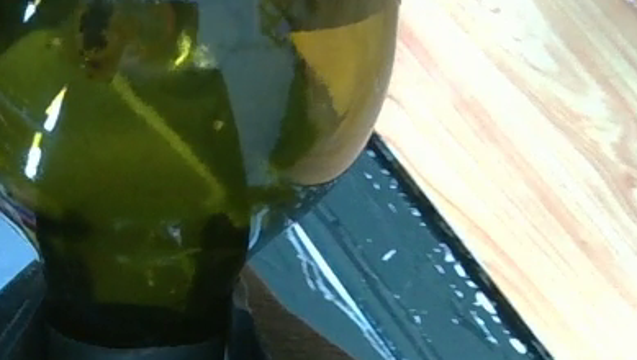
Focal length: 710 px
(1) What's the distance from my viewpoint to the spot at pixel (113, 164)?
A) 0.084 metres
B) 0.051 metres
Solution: A) 0.084 metres
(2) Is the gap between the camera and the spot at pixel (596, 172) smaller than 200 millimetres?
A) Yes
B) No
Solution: B) No
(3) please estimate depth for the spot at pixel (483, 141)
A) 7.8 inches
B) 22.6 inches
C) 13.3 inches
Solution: C) 13.3 inches
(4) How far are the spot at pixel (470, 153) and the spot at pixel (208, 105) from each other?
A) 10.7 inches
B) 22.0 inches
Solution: A) 10.7 inches
